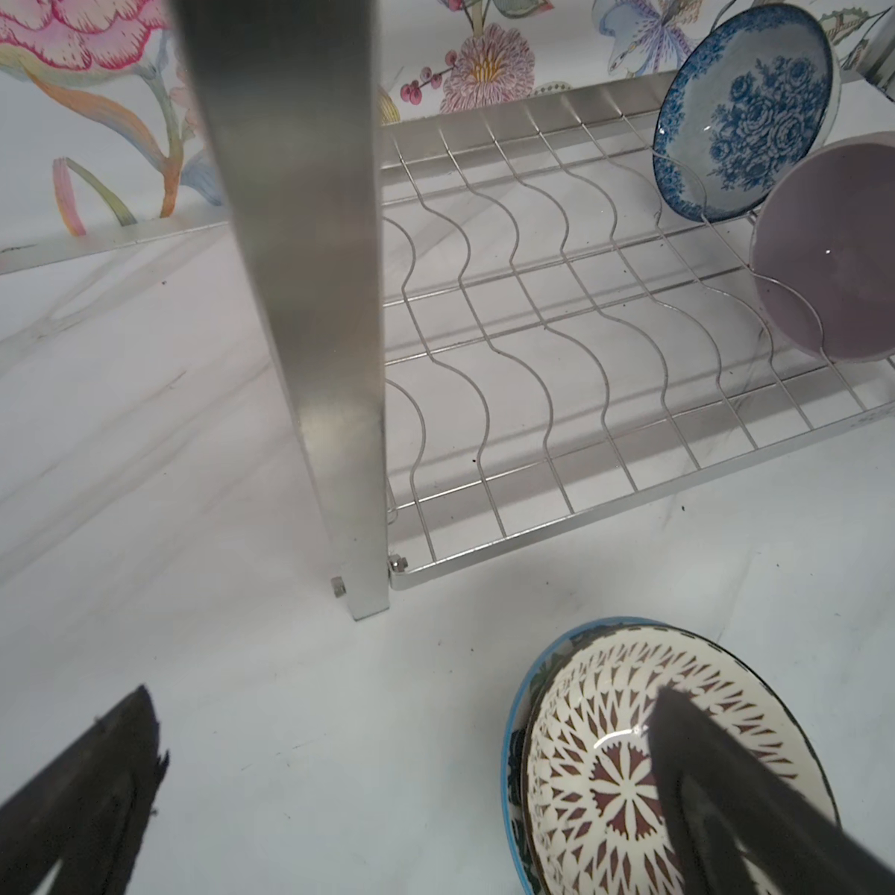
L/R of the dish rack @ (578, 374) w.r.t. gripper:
Right
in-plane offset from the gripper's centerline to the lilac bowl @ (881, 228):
Right: 27 centimeters, then up: 6 centimeters
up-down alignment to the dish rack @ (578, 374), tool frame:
Down: 3 centimeters
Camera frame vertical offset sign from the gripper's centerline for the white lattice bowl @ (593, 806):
Down
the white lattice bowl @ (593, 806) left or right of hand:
Right
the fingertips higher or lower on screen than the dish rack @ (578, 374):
Lower
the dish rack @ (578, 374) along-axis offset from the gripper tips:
26 centimeters
